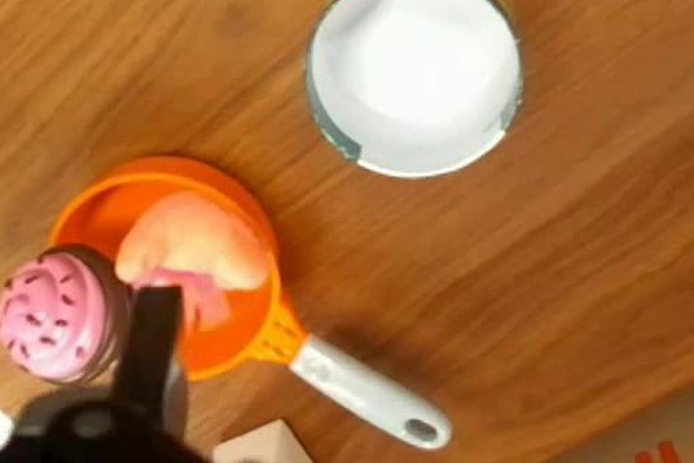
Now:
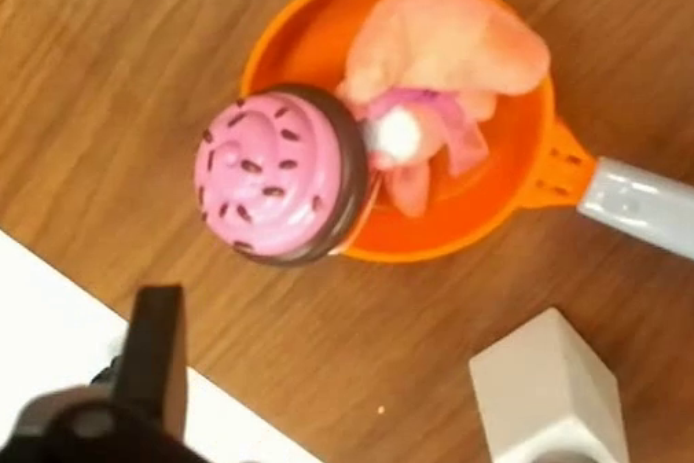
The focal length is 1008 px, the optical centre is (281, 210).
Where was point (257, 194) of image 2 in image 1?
[36, 340]
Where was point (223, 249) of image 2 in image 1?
hidden
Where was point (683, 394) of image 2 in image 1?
out of view
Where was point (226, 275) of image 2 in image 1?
hidden
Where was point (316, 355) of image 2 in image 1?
hidden
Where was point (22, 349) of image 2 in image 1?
out of view
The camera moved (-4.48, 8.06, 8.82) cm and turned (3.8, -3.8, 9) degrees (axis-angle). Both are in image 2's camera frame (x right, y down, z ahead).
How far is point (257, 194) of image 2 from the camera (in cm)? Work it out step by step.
In image 1: (36, 340)
Lens distortion: small
Corrected for the turn = (36, 340) rotated by (-3.8, 3.8, -9) degrees = (131, 438)
Disparity in y = 438 − 194 = 244 px
Pixels from centre = 438 − 210 = 228 px
Depth = (focal length × move down − pixels from centre × move ahead) / disparity = (1008 × 8.06 − 228 × 8.82) / 244 = (8124.48 − 2010.96) / 244 = 6113.52 / 244 = 25.1 cm
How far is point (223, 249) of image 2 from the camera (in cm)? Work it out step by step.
In image 1: hidden, so can't triangulate
Depth by eye ≈ 34.4 cm
